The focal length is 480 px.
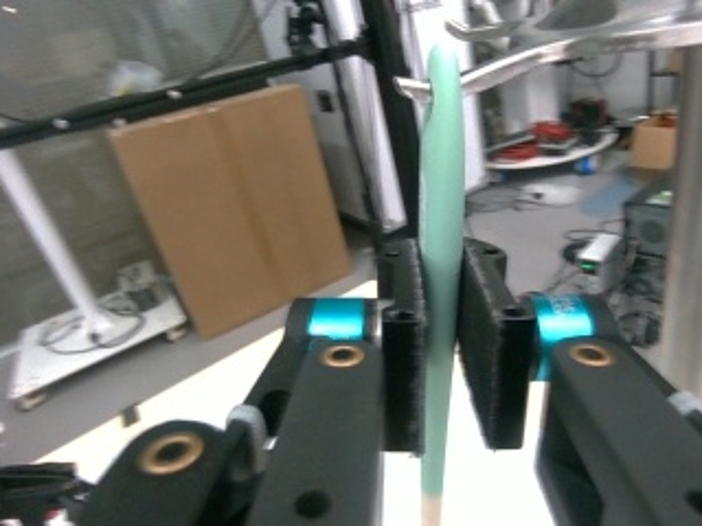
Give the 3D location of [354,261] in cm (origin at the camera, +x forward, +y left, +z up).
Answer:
(240.4, -2.2, 0.6)

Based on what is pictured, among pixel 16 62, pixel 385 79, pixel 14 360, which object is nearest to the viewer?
pixel 385 79

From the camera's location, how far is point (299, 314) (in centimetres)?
8.7

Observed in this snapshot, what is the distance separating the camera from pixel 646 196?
4.885 ft

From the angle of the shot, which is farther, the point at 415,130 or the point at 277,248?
the point at 277,248

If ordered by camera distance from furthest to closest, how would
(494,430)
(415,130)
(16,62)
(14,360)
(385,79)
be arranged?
(14,360)
(16,62)
(415,130)
(385,79)
(494,430)

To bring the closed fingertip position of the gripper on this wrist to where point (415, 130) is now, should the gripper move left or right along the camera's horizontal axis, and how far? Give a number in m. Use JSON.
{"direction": "right", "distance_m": 0.186}

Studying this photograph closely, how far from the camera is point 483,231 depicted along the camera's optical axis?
239.4 centimetres

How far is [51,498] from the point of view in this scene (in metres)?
0.391

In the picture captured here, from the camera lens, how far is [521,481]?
42.5 centimetres

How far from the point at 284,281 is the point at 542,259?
115.2cm

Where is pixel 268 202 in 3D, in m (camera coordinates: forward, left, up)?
(2.058, 0.344, 0.256)

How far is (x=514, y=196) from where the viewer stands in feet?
8.786

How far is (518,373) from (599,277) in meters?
1.737

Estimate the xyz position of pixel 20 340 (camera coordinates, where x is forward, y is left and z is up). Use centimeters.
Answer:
(234.9, 154.2, -36.6)

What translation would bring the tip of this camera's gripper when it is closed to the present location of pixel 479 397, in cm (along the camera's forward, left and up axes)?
(-2.7, -0.6, -1.8)

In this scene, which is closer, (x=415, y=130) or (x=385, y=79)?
(x=385, y=79)

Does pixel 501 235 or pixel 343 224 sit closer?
pixel 501 235

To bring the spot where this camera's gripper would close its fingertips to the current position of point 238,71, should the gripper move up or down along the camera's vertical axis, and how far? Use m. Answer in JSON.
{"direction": "up", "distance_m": 0.482}

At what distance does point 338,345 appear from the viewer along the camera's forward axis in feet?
0.232

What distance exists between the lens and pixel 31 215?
1.911 metres

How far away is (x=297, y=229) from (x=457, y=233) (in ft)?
6.818

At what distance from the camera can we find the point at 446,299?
96 mm

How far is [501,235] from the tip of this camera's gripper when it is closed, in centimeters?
232.8

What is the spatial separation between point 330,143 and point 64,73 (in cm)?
117.9

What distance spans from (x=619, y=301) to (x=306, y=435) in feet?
5.852

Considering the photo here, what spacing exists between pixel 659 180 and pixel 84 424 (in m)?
2.206
